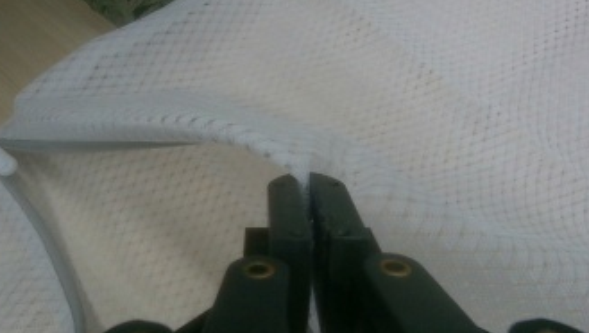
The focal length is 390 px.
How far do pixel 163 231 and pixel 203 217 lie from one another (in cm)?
2.2

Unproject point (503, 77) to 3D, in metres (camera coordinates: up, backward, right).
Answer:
(0.055, -0.252, 0.129)

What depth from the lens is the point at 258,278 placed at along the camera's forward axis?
69 millimetres

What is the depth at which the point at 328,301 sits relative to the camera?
0.261 feet

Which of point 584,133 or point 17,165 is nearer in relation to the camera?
point 17,165

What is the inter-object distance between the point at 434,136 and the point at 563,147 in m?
0.074

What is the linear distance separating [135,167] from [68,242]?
0.052 meters

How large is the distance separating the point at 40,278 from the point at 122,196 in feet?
0.184

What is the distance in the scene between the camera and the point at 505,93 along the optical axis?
0.247 m

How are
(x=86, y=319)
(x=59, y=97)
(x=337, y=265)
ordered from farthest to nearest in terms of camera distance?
(x=59, y=97) → (x=86, y=319) → (x=337, y=265)

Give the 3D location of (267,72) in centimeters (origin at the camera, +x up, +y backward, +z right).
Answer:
(5.8, -24.4, -1.7)

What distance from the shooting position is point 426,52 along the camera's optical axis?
0.839 feet

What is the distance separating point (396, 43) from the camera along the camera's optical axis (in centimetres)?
25.7

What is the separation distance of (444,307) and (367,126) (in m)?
0.179

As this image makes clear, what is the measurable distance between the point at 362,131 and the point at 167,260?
13.1 cm

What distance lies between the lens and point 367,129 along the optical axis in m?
0.233

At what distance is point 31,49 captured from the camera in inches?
9.39

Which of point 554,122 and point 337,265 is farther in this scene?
point 554,122

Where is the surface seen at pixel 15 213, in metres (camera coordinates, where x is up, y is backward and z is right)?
(-0.025, -0.190, -0.145)

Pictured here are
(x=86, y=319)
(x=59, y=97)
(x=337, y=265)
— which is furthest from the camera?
(x=59, y=97)

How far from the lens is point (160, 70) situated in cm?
23.6

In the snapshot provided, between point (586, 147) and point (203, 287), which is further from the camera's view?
point (586, 147)

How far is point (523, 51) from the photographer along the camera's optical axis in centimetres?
26.1
